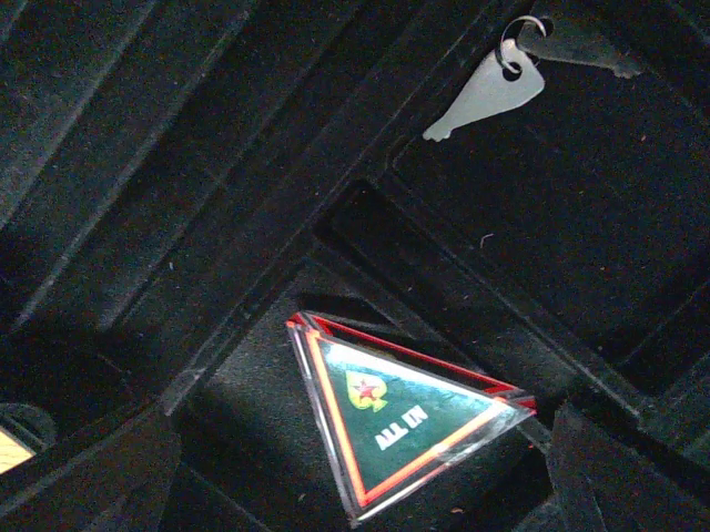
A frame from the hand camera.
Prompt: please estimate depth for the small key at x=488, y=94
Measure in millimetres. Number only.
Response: 120

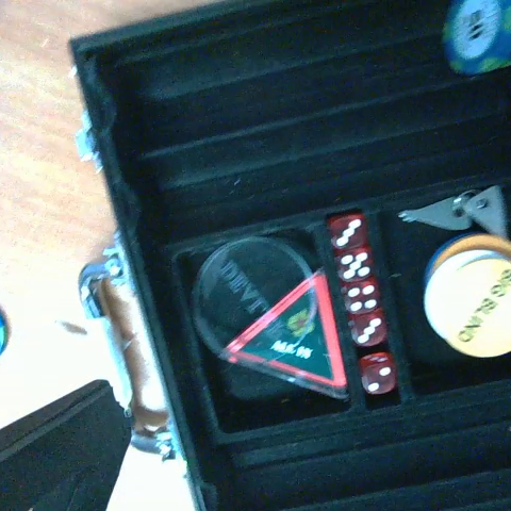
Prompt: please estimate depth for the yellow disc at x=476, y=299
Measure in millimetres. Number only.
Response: 197

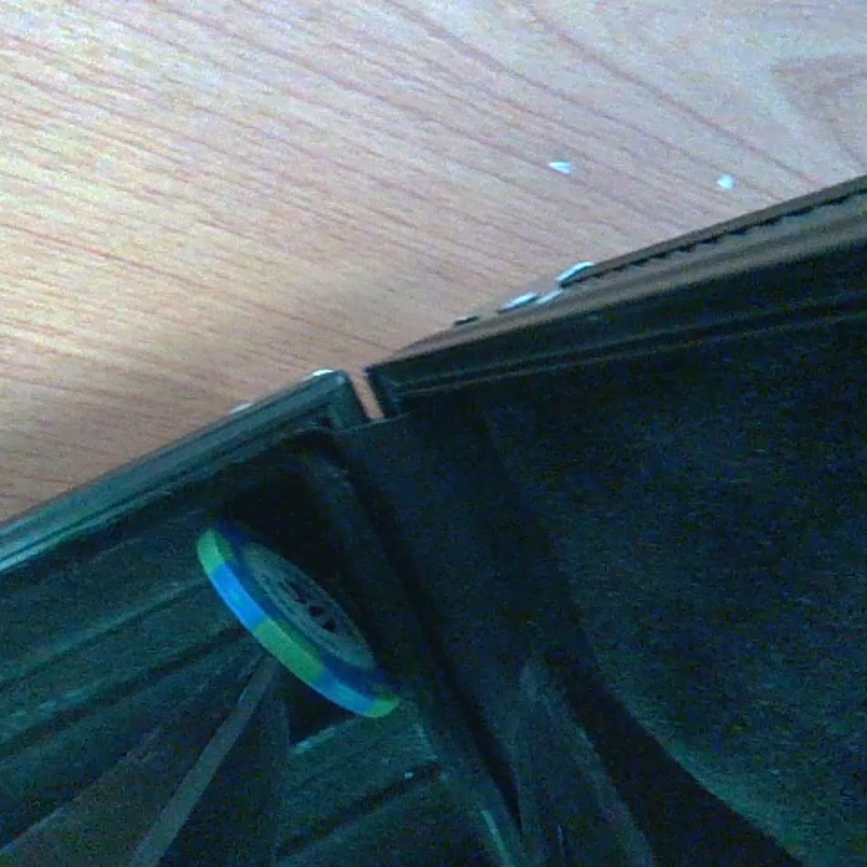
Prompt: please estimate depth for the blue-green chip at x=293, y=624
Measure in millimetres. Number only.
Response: 106

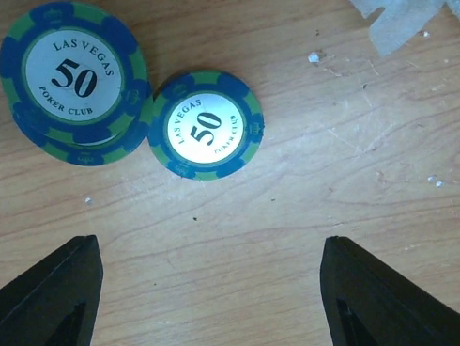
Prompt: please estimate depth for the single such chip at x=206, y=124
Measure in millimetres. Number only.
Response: 124

